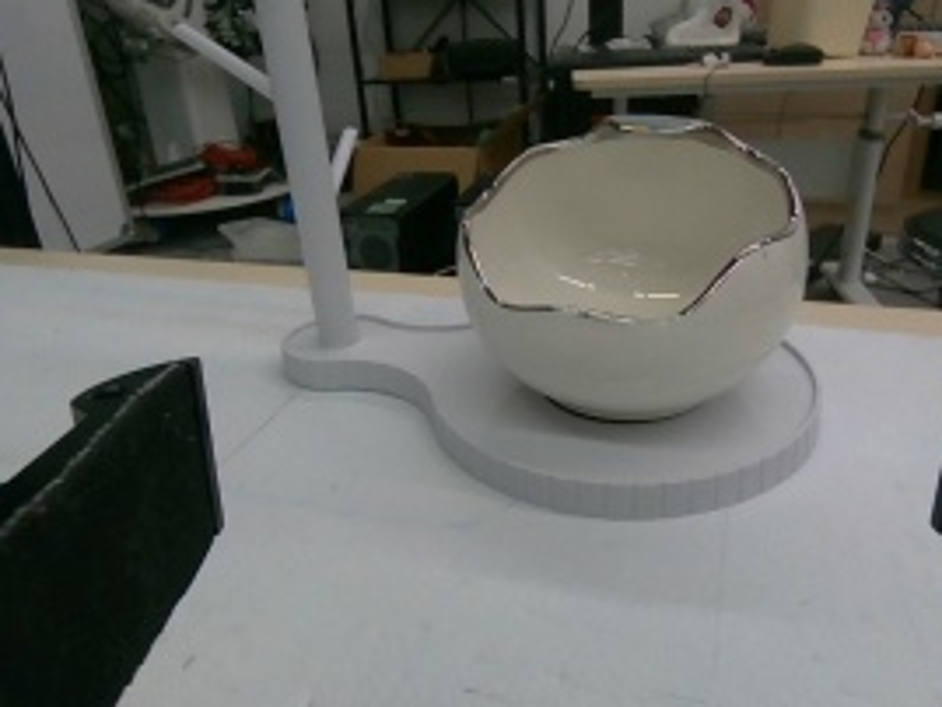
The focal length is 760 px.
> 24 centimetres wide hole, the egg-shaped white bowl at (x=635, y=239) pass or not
yes
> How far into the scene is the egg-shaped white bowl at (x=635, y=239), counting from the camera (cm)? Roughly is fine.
34 centimetres
